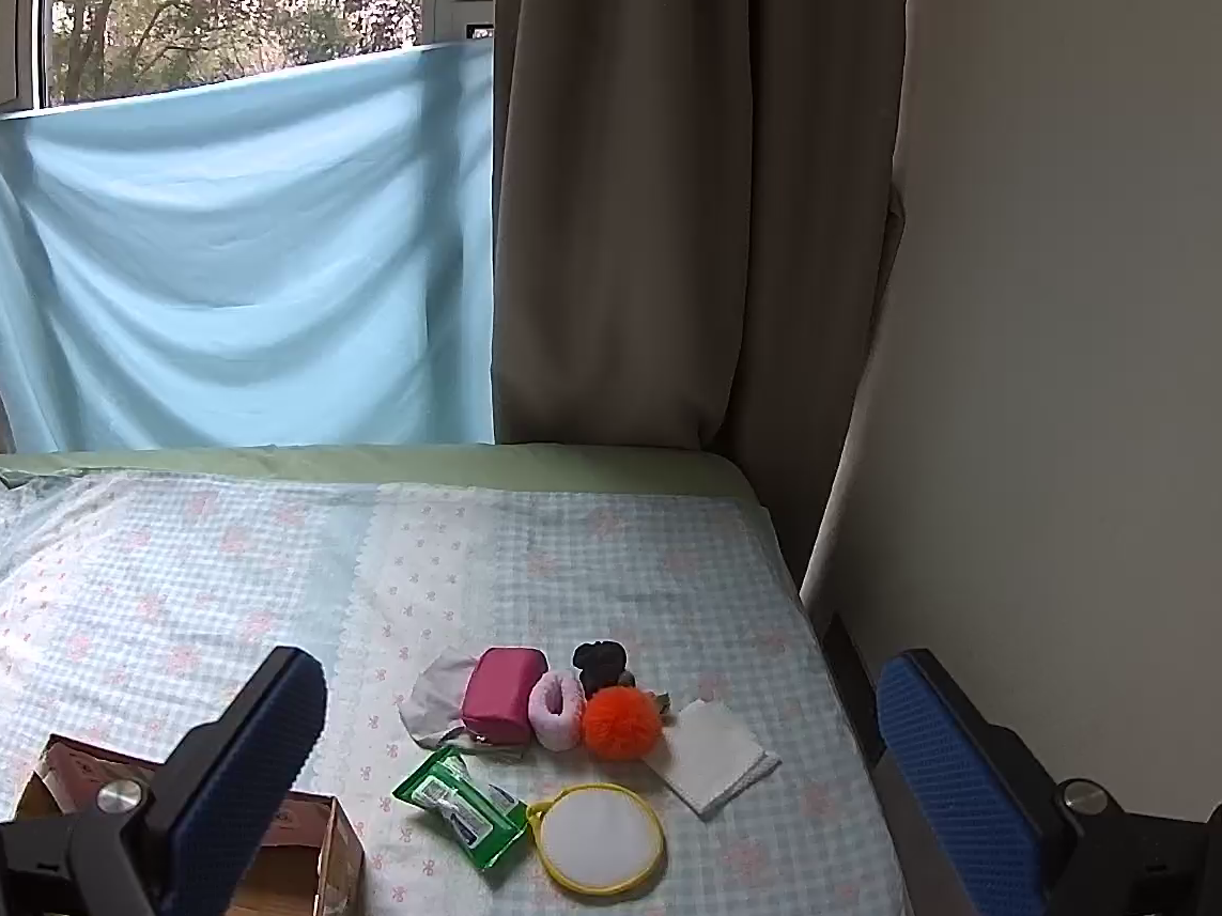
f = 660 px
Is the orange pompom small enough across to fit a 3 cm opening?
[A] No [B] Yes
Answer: A
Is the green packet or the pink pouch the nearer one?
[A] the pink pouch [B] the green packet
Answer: B
